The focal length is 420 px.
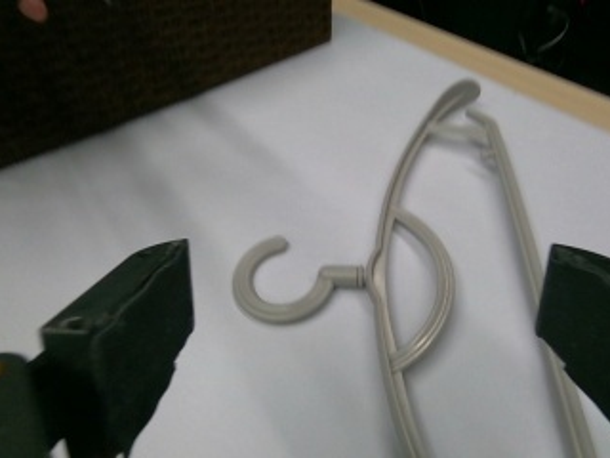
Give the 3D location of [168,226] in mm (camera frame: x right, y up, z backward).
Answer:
(-99, 2, -306)

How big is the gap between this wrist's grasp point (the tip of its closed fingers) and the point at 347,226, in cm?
18.4

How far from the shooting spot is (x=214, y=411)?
21.5 cm

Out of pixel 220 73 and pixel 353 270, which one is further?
pixel 220 73

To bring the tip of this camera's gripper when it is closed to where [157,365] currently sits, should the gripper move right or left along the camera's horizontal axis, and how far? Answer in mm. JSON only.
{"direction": "left", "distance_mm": 41}

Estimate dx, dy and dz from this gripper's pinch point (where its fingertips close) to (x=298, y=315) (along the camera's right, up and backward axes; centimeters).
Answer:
(-1.8, -4.3, -13.5)

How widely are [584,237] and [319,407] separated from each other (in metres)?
0.212

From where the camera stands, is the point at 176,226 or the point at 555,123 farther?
the point at 555,123

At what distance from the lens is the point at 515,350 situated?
0.224m

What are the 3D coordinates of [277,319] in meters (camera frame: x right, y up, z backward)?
(-0.016, -0.054, -0.245)

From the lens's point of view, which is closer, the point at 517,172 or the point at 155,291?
the point at 155,291

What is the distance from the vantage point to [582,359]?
7.9 cm

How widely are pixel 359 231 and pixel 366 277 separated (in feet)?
0.134

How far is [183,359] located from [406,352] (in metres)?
0.125

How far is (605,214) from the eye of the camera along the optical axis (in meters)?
0.285

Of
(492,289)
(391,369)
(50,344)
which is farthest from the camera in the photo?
(492,289)

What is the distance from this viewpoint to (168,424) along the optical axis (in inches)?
8.34

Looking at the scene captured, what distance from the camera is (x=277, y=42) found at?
1.446 feet

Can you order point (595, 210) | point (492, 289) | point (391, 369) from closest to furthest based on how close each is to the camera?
point (391, 369), point (492, 289), point (595, 210)

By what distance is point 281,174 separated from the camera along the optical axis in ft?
1.101

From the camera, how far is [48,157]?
0.369 meters

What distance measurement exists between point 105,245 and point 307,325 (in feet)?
0.519

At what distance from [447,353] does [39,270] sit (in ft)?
0.882

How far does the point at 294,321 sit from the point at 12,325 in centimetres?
17.3

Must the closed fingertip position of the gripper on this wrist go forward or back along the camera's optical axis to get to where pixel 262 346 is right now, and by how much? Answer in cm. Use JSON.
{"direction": "forward", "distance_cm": 12.6}

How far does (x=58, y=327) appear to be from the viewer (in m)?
0.063

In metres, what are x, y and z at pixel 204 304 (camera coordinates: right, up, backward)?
(-0.062, -0.047, -0.259)
